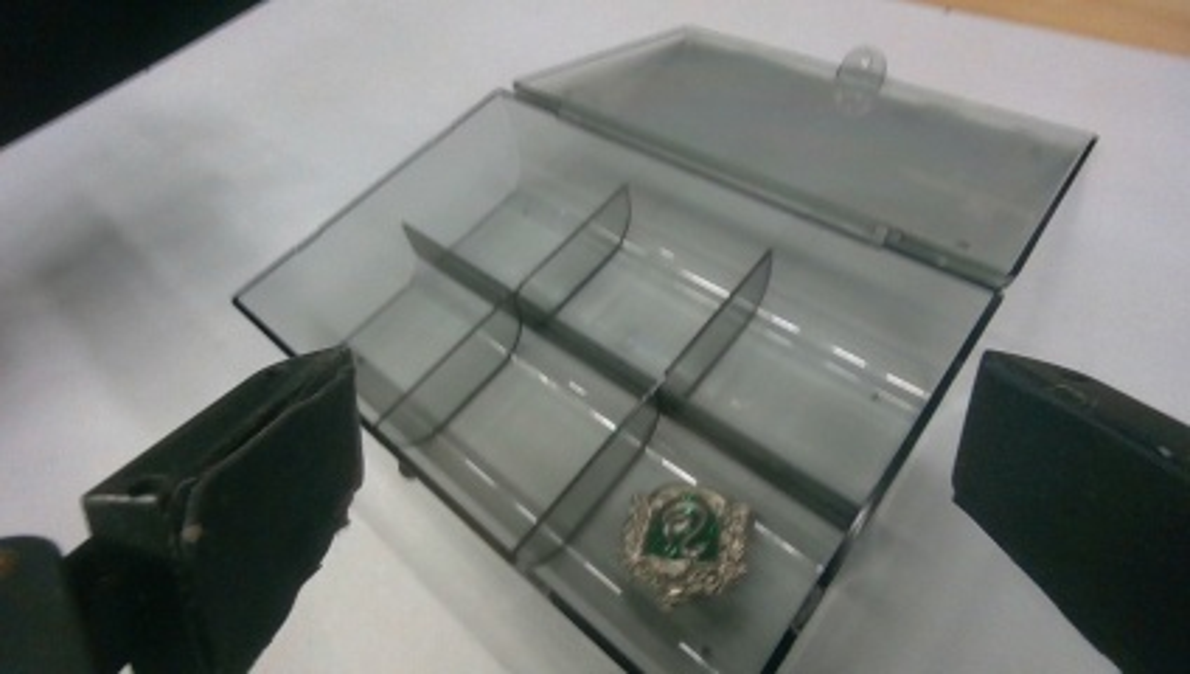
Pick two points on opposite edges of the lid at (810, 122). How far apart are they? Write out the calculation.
Actual span: about 20.7 cm
Edges: (618, 47), (1047, 214)
Span in pixels = sqrt((1047 - 618)^2 + (214 - 47)^2) = 460 px
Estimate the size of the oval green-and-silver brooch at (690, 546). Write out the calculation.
Actual span: about 3.2 cm
Edges: (624, 546), (745, 546)
Span in pixels = 745 - 624 = 121 px
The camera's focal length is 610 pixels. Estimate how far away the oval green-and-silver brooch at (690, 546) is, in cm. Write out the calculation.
Depth = focal length * actual span / span in pixels = 610 * 3.2 / 121 = 16.1 cm
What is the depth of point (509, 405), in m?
0.201
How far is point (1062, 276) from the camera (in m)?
0.196
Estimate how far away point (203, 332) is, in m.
0.247
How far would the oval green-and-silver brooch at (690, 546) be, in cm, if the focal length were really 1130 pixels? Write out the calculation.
Depth = focal length * actual span / span in pixels = 1130 * 3.2 / 121 = 29.9 cm
